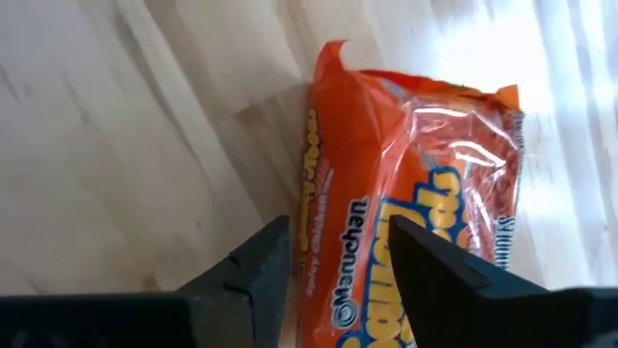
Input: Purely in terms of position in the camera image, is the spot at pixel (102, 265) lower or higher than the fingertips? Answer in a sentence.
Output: In the camera image, the spot at pixel (102, 265) appears lower than the fingertips.
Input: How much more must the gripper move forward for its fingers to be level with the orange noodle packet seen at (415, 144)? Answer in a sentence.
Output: The fingertips would draw even with the orange noodle packet after a forward move of 2.1 cm.
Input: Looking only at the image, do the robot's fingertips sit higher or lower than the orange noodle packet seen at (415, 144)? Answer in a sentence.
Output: The robot's fingertips are lower in the image.
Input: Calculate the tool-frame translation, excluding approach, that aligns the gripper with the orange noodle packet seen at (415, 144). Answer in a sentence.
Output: The sideways and vertical offset from the gripper's axis to the orange noodle packet seen at (415, 144) is 2.8 cm to the right and 2.4 cm up.
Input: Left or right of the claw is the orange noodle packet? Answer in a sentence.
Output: The lateral correction needed for the orange noodle packet is to the right.
